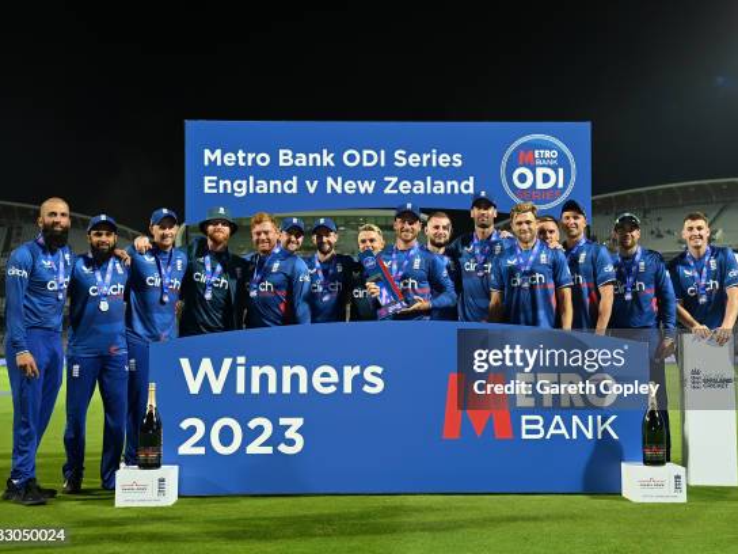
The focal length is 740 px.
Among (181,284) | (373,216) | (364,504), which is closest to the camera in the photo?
(364,504)

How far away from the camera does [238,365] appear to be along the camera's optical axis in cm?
643

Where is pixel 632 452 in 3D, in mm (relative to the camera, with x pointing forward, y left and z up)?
(6377, -2284, -1520)

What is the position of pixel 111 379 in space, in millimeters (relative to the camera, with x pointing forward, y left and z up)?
(6810, 2344, -934)

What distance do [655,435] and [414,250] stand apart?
106 inches

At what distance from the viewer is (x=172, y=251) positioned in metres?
7.06

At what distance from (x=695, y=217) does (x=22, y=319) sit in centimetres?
631

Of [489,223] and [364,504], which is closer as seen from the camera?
[364,504]

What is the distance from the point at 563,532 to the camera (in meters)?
4.94

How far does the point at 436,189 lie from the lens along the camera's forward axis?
840cm

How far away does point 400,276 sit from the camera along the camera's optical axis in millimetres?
7003

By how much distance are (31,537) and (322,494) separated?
229 centimetres

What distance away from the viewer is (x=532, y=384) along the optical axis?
6.40 meters

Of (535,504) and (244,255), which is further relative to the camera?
(244,255)

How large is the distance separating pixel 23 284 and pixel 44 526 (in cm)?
210

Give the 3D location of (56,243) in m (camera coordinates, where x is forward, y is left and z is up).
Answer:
(6.58, 2.75, 0.29)

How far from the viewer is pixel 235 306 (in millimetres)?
7060

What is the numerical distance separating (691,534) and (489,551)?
1521 mm

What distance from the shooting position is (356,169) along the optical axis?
8.36 metres

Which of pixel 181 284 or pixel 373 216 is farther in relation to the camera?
pixel 373 216

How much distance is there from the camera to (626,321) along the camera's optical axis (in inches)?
282

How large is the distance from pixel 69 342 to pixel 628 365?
5034 mm

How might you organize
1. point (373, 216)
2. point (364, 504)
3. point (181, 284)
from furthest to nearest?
point (373, 216)
point (181, 284)
point (364, 504)
